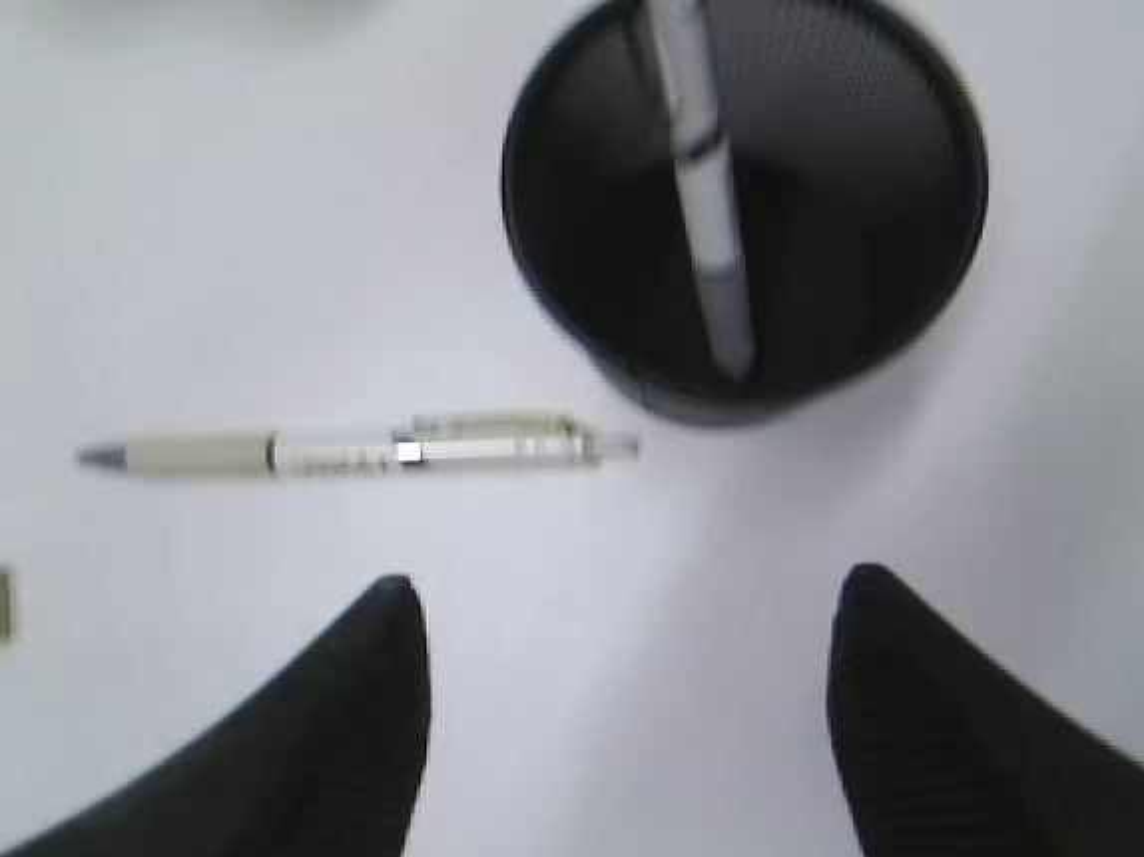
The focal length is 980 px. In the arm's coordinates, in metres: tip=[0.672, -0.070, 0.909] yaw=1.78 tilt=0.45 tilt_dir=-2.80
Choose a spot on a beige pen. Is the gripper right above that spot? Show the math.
Beige pen: at (359, 453)
Going straight down, the gripper lands at: (655, 549)
Error right in the image ≈ -0.078 m
Error up in the image ≈ 0.026 m
Image right, in the arm's axes = (cos(yaw), sin(yaw)) = (cos(1.78), sin(1.78)) = (-0.208, 0.978)
Image up, in the arm's axes = (-sin(yaw), cos(yaw)) = (-0.978, -0.208)
Move = error right · image right + error up · image up = -0.078 · (-0.208, 0.978) + 0.026 · (-0.978, -0.208) = (-0.009, -0.082) m
Goal = tip + move = (0.672, -0.070) + (-0.009, -0.082) = (0.663, -0.152) m
Distance to move = √((-0.009)² + (-0.082)²) = 0.082 m
Lined up (within 0.02 m)? 0.082 ≥ 0.02, so no
